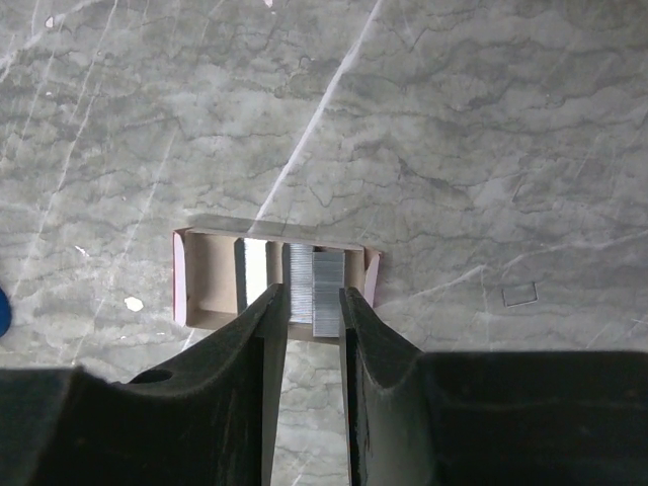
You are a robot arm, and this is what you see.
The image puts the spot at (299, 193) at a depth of 6.6 inches.
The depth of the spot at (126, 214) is 6.9 inches.
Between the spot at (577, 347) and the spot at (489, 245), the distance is 2.4 inches.
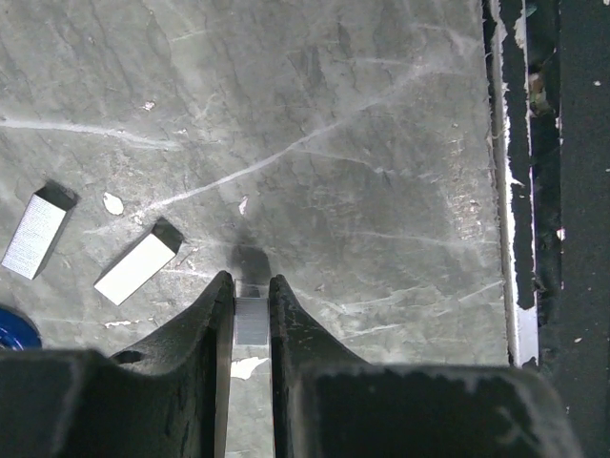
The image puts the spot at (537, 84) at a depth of 5.4 inches.
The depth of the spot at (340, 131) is 5.5 inches.
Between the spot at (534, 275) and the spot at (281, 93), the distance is 4.8 inches.
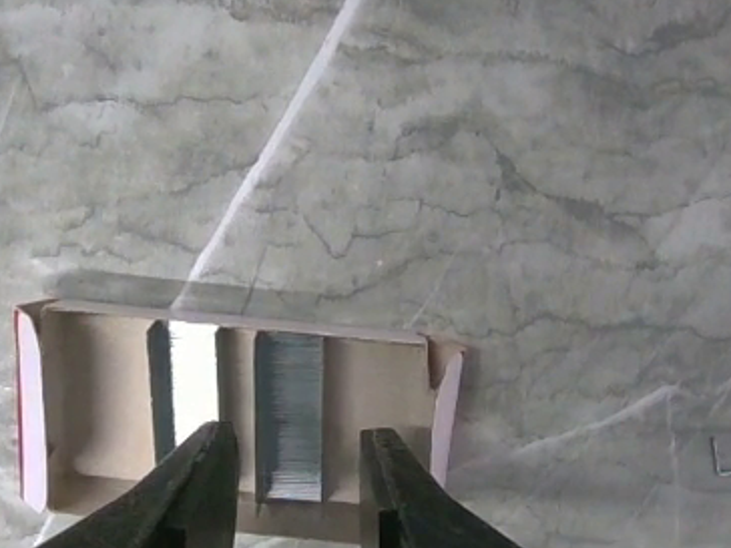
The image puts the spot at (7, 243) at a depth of 6.2 inches.
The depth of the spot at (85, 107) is 5.9 inches.
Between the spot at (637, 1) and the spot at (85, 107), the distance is 3.7 inches.
